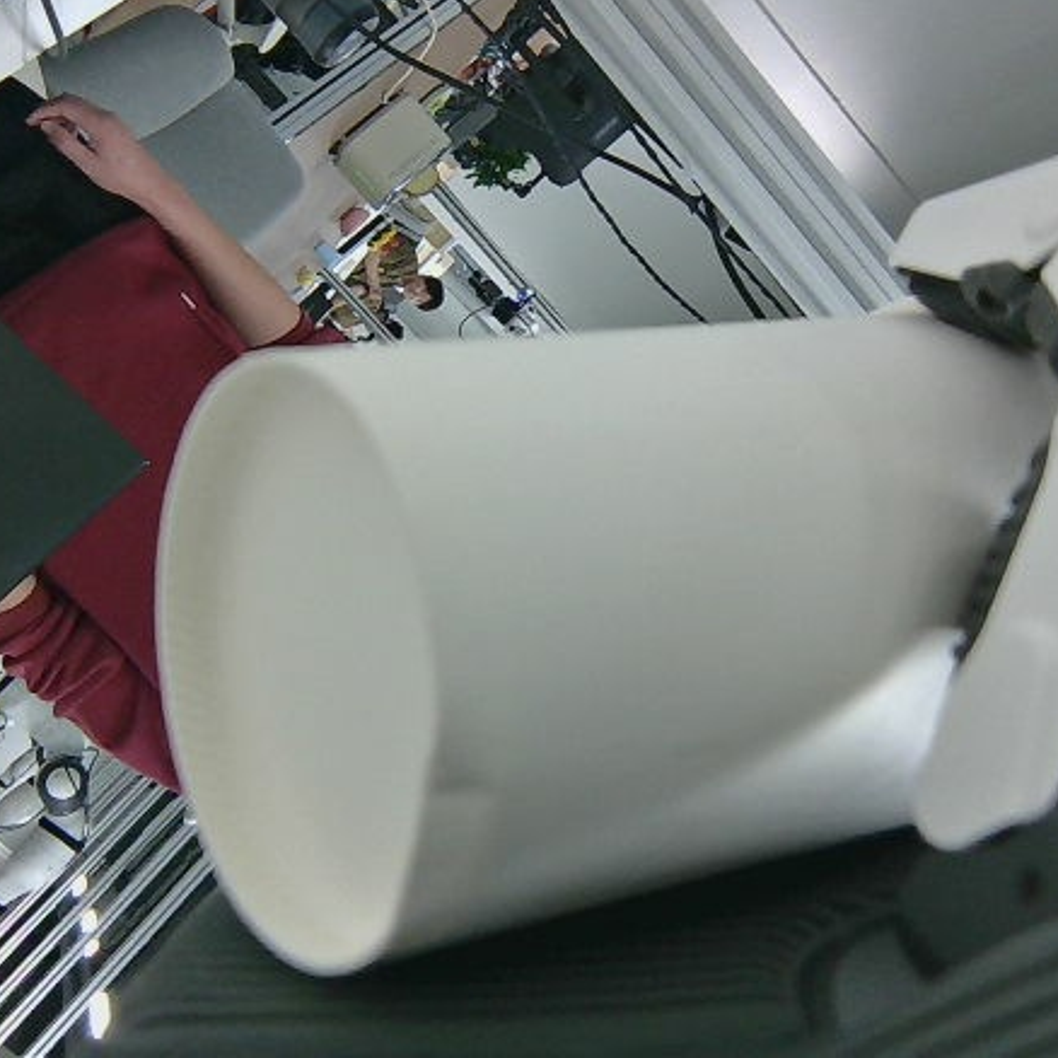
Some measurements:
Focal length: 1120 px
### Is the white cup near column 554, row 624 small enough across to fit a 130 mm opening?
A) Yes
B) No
A

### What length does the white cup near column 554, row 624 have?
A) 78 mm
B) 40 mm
A

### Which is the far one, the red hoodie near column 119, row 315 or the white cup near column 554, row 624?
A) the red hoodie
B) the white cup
A

